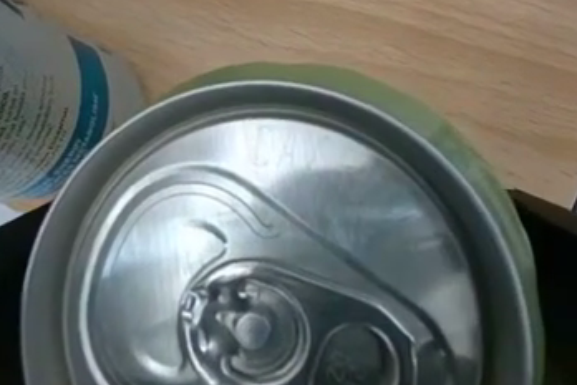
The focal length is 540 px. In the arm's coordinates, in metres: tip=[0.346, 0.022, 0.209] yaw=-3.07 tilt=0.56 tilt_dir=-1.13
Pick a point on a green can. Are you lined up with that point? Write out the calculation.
Green can: at (277, 263)
Spot straight below the gripper: (289, 211)
Error right in the image ~ 0.005 m, after correcting for the viewing angle (in raw pixels, the point is left of the landing spot)
Error up in the image ~ -0.006 m
Image right, in the arm's axes = (cos(yaw), sin(yaw)) = (cos(-3.07), sin(-3.07)) = (-0.997, -0.072)
Image up, in the arm's axes = (-sin(yaw), cos(yaw)) = (0.072, -0.997)
Move = error right * image right + error up * image up = 0.005 * (-0.997, -0.072) + (-0.006) * (0.072, -0.997) = (-0.005, 0.006) m
Goal = tip + move = (0.346, 0.022) + (-0.005, 0.006) = (0.341, 0.028) m
Length of the move = sqrt((-0.005)**2 + 0.006**2) = 0.008 m
Lined up (within 0.02 m)? 0.008 < 0.02, so yes
